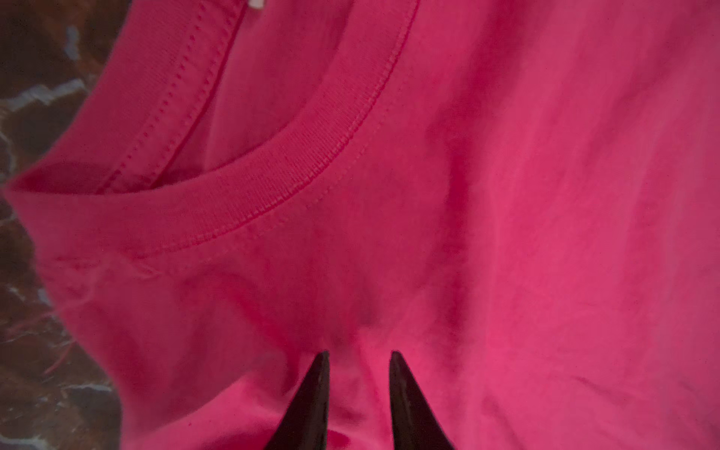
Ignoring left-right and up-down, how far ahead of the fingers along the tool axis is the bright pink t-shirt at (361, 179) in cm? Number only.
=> 3
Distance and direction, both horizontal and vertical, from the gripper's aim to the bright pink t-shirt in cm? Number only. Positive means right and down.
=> 0, -6
